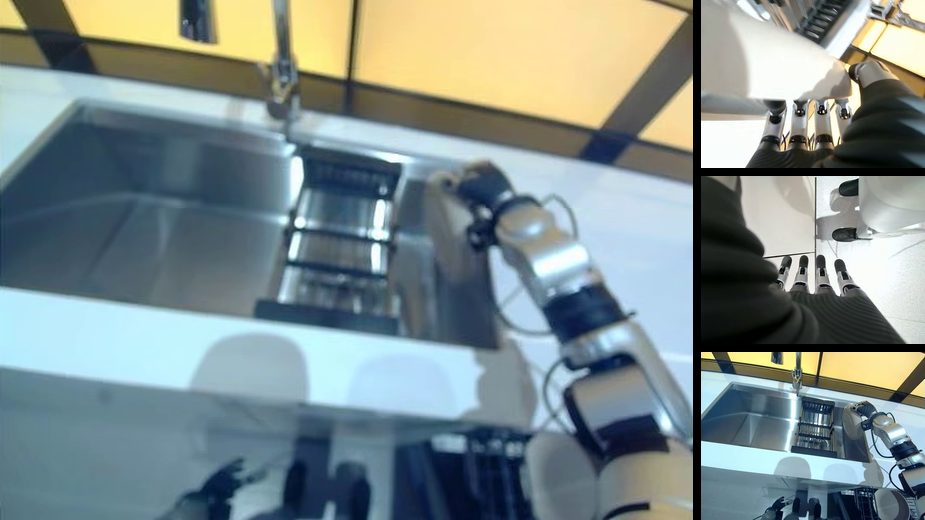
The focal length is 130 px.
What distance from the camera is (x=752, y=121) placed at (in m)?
0.220

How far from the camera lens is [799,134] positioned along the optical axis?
0.102 m

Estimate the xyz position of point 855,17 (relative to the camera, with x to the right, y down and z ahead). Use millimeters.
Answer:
(118, -187, 357)

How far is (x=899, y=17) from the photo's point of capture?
0.320m

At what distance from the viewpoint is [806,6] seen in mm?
264

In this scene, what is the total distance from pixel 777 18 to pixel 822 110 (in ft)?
0.572

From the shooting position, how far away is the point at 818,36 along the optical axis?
279 mm

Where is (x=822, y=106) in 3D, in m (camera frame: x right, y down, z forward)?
(0.008, 0.021, 0.117)

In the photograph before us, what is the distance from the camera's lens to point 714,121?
0.150m

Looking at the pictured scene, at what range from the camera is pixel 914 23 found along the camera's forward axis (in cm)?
31.1

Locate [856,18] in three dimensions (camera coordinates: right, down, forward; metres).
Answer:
(0.122, -0.186, 0.362)

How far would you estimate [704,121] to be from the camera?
139mm

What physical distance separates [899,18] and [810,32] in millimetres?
229

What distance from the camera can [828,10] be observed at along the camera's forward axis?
0.282 m
